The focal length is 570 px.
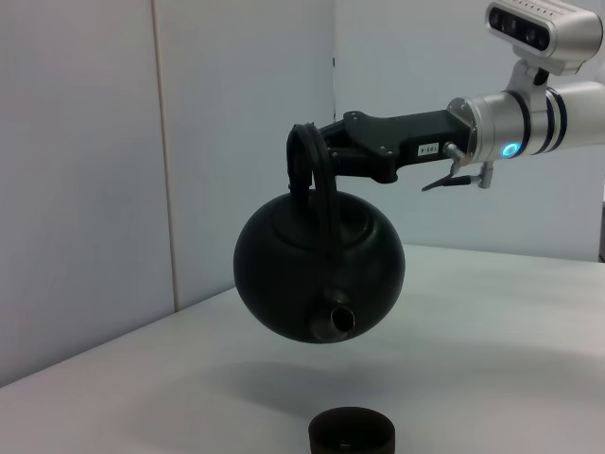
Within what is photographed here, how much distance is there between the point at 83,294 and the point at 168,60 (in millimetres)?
259

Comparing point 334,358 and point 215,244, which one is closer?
point 334,358

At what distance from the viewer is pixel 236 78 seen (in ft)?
2.35

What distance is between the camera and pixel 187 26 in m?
0.64

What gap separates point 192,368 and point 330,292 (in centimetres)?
19.6

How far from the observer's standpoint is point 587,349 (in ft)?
1.67

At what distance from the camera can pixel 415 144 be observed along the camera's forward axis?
42.9 cm

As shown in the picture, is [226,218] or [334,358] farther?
[226,218]

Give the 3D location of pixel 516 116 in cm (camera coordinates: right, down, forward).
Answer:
(16.6, -8.5, 43.8)

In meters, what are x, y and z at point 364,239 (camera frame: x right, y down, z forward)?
(0.045, 0.007, 0.380)

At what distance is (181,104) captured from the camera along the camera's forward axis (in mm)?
636

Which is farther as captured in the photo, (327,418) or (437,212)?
(437,212)

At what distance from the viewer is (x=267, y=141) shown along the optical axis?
78.4 cm

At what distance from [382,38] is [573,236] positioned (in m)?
0.41

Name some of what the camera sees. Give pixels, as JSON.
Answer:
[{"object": "handle", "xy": [310, 168]}]

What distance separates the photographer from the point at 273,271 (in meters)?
0.38

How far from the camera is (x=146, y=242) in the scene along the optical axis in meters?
0.61

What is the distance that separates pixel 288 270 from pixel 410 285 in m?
0.38
